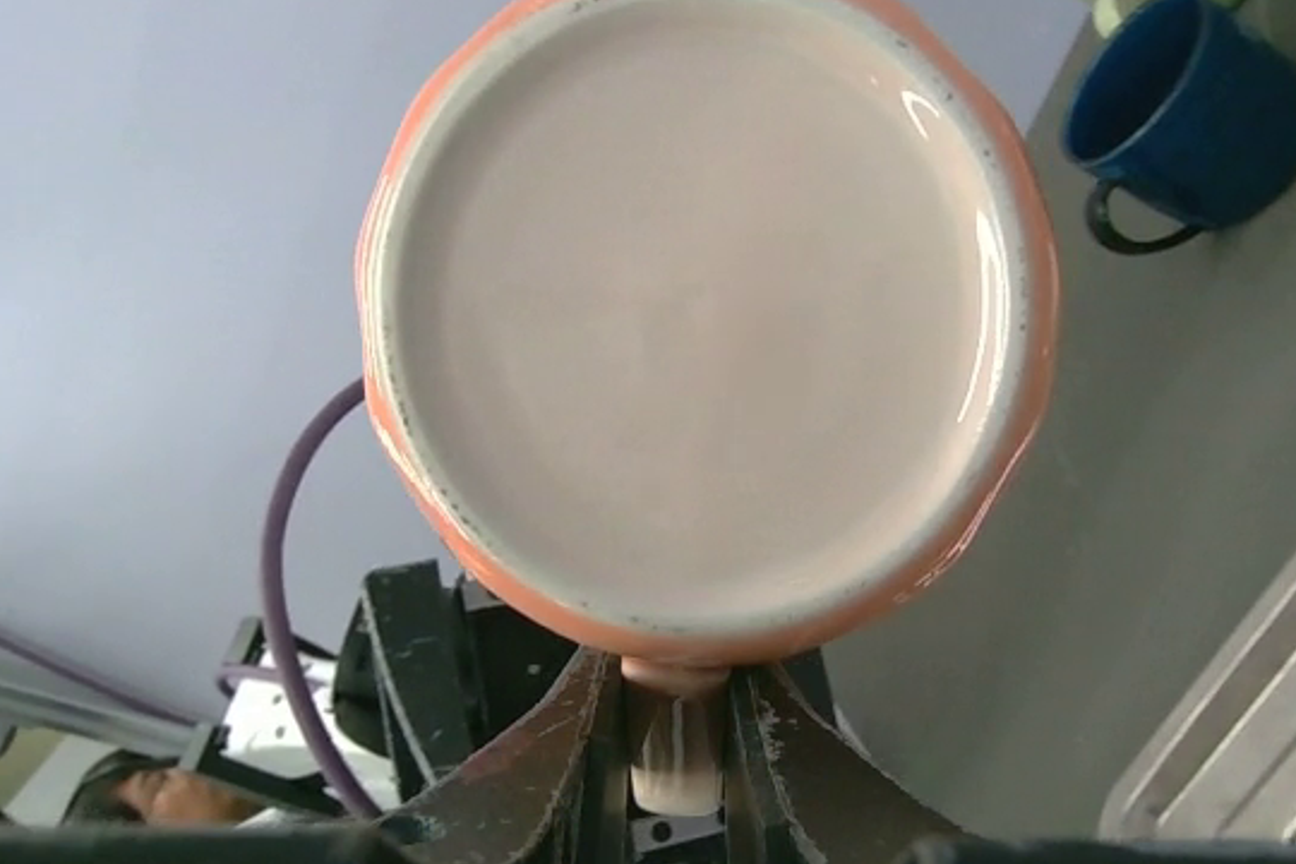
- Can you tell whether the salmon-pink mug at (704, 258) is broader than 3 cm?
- Yes
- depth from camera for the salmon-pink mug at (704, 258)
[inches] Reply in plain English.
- In camera coordinates, the salmon-pink mug at (704, 258) has a depth of 3.9 in.
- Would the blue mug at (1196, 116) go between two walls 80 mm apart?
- No
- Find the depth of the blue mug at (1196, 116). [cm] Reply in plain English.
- Looking through the camera, the blue mug at (1196, 116) is about 42.4 cm away.
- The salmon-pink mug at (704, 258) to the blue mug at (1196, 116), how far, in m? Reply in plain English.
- A straight line from the salmon-pink mug at (704, 258) to the blue mug at (1196, 116) would be 0.424 m long.
